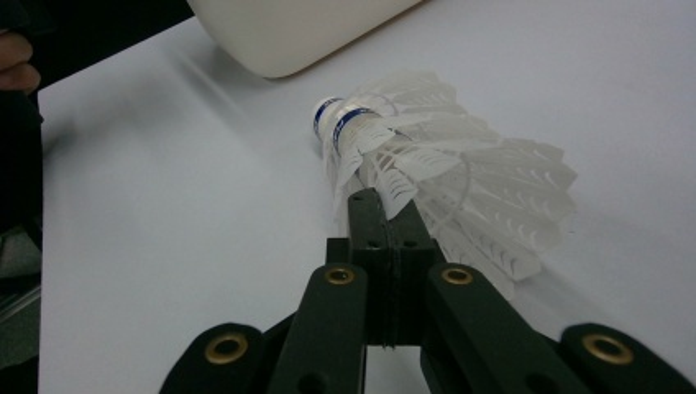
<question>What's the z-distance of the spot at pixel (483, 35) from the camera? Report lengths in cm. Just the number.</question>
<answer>23.1</answer>
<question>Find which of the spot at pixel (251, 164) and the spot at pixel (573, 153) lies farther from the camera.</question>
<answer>spot at pixel (251, 164)</answer>
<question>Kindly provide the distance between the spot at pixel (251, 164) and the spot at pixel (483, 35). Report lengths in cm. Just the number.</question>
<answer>17.0</answer>
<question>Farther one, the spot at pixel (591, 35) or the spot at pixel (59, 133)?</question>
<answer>spot at pixel (59, 133)</answer>
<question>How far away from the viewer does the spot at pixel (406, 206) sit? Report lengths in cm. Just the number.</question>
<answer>9.8</answer>
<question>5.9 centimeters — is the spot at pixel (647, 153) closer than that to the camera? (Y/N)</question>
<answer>N</answer>
